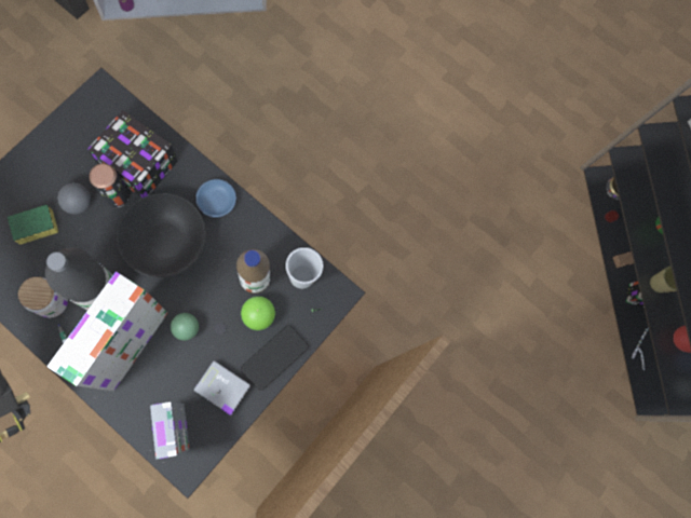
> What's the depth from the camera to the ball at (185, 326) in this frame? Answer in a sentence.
The camera is 1.29 m from the ball at (185, 326).
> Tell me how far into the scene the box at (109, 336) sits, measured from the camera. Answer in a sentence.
The depth is 1.07 m.
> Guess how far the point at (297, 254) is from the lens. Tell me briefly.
Roughly 1.32 m from the viewpoint.
